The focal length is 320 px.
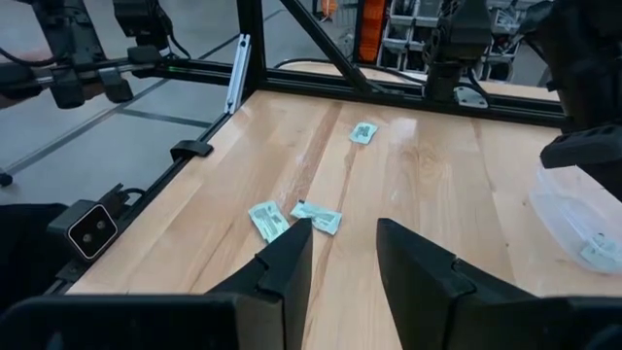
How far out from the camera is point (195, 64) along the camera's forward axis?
2.282 ft

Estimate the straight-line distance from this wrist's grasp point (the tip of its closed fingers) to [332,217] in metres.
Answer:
0.266

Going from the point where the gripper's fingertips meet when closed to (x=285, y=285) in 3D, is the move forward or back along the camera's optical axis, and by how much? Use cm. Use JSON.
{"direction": "back", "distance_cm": 4.7}

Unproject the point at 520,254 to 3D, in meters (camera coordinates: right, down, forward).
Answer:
(0.225, 0.084, 0.339)

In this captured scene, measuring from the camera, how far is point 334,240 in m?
0.351

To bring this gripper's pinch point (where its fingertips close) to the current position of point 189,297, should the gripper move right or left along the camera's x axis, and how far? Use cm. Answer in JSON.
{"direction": "left", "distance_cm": 2.5}

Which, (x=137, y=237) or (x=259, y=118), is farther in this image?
(x=259, y=118)

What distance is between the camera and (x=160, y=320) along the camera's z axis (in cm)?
3.5

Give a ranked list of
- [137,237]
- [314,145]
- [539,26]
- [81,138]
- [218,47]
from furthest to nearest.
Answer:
[218,47]
[81,138]
[314,145]
[137,237]
[539,26]

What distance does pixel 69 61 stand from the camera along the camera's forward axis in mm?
406

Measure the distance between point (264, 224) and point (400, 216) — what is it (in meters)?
0.162

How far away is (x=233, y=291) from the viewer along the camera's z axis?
59 millimetres

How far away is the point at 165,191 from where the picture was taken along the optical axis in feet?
1.346

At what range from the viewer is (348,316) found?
28.4cm

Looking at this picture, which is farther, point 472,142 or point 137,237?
point 472,142

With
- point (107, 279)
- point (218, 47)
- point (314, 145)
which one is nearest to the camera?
point (107, 279)

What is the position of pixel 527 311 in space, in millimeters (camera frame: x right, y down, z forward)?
(28, 18, 41)

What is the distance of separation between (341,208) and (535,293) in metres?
0.214

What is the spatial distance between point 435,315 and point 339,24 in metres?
2.909

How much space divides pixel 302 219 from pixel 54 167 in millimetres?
2264

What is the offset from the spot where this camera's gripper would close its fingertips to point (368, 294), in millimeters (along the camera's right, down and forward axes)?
(43, 94, 192)

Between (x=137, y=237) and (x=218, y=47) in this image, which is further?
(x=218, y=47)

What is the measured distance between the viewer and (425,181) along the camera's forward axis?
433 mm

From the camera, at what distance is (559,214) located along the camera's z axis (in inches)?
15.09

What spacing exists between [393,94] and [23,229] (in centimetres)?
66.1

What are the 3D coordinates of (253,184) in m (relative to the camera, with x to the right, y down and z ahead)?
(-0.081, 0.010, 0.422)

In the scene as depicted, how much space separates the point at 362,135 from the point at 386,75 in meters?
0.252
